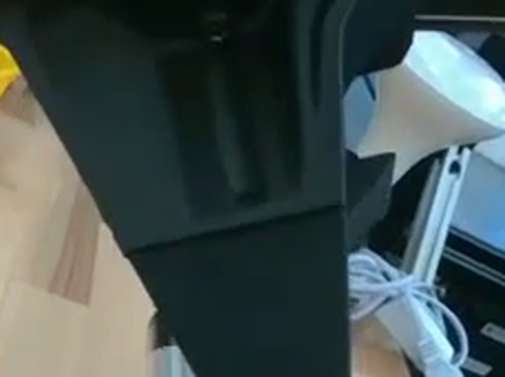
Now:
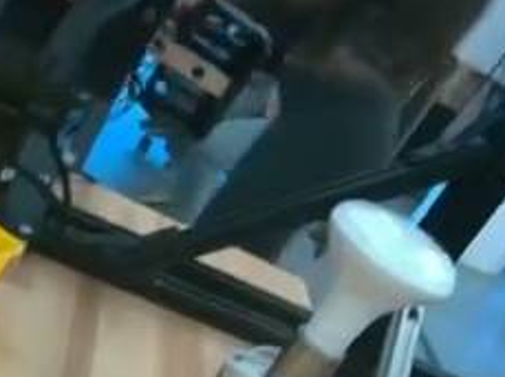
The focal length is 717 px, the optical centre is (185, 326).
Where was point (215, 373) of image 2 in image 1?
hidden
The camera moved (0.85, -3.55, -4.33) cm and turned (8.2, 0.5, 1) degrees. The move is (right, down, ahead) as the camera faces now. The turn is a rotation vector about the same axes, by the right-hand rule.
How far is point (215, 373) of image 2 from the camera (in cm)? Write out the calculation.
Match in image 1: hidden, so can't triangulate
Estimated depth ≈ 56.3 cm
